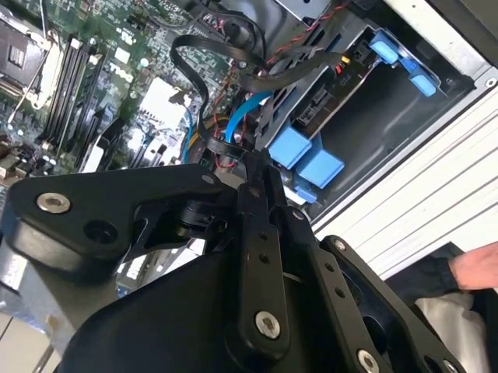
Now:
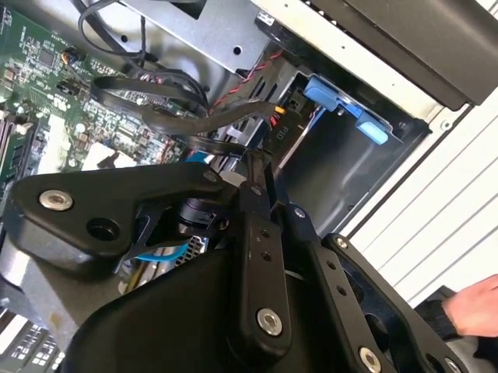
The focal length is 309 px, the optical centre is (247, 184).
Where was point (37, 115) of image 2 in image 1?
[106, 47]
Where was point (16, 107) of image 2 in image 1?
[88, 38]
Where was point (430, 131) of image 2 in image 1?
[475, 87]
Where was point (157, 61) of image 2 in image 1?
[219, 1]
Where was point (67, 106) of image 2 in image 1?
[133, 40]
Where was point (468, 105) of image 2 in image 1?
out of view
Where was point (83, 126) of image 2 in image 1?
[147, 61]
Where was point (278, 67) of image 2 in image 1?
[342, 18]
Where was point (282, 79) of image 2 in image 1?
[348, 31]
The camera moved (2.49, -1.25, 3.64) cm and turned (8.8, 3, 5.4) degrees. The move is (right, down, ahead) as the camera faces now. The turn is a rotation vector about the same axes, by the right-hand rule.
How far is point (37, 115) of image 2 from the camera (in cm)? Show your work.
Match in image 1: (106, 47)
Lens distortion: small
Without the rotation = (106, 47) rotated by (-8.8, -3, -5.4) degrees = (84, 112)
Shift in x = 84 - 37 = 47 px
Pixels from centre = 84 - 247 = -163 px
Depth = (focal length * move right - pixels from centre * move ahead) / shift = (309 * 2.49 - (-163) * 3.64) / 47 = (769.41 - (-593.32)) / 47 = 1362.73 / 47 = 29.0 cm
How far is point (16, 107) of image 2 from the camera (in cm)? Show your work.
Match in image 1: (88, 38)
Lens distortion: small
Without the rotation = (88, 38) rotated by (-8.8, -3, -5.4) degrees = (66, 105)
Shift in x = 66 - 16 = 50 px
Pixels from centre = 66 - 247 = -181 px
Depth = (focal length * move right - pixels from centre * move ahead) / shift = (309 * 2.49 - (-181) * 3.64) / 50 = (769.41 - (-658.84)) / 50 = 1428.25 / 50 = 28.6 cm
